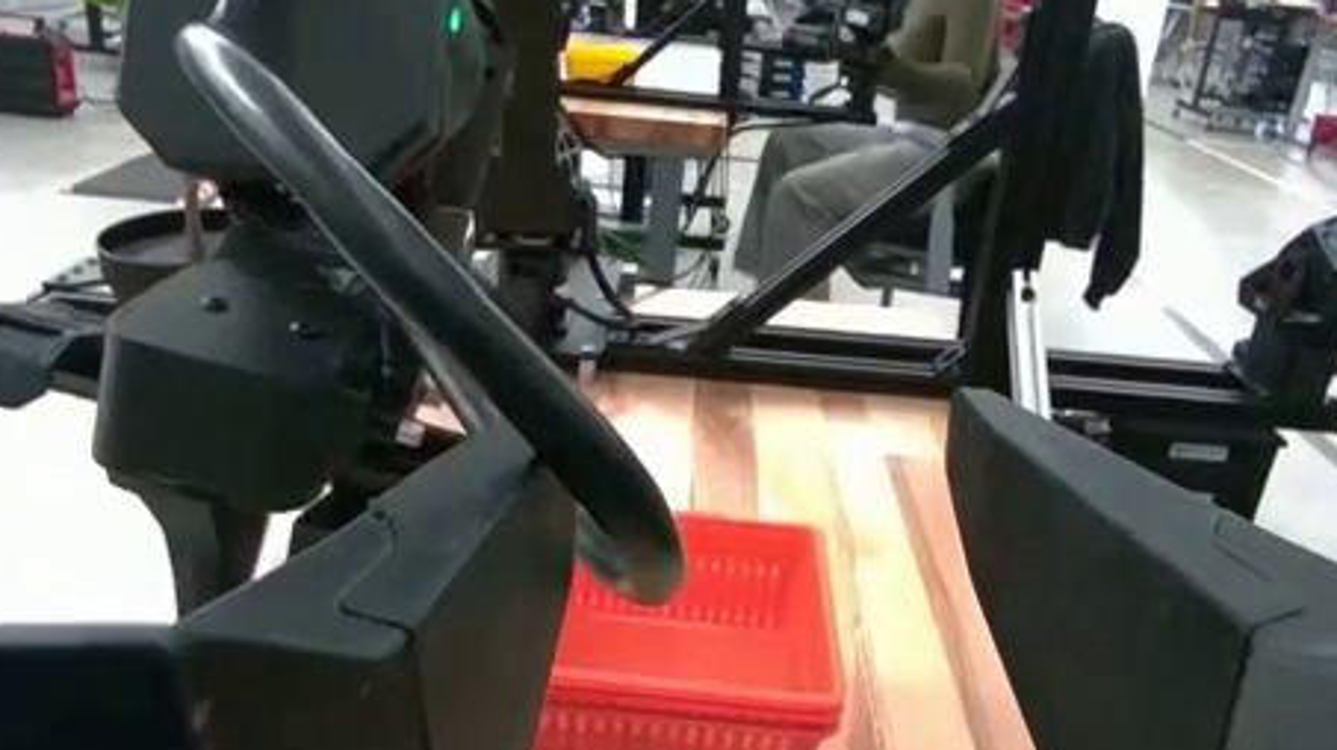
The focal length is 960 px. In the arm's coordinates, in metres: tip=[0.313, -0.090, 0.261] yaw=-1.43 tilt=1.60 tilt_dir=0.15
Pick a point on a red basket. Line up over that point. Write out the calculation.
Red basket: at (698, 686)
Spot straight below the gripper: below the image
Error right in the image ≈ 0.008 m
Error up in the image ≈ 0.187 m
Image right, in the arm's axes = (cos(yaw), sin(yaw)) = (cos(-1.43), sin(-1.43)) = (0.140, -0.990)
Image up, in the arm's axes = (-sin(yaw), cos(yaw)) = (0.990, 0.140)
Move = error right * image right + error up * image up = 0.008 * (0.140, -0.990) + 0.187 * (0.990, 0.140) = (0.186, 0.018) m
Target = tip + move = (0.313, -0.090) + (0.186, 0.018) = (0.499, -0.072) m
Distance to move = sqrt(0.186^2 + 0.018^2) = 0.187 m
Lined up before moving (within 0.02 m)? 0.187 >= 0.02, so no
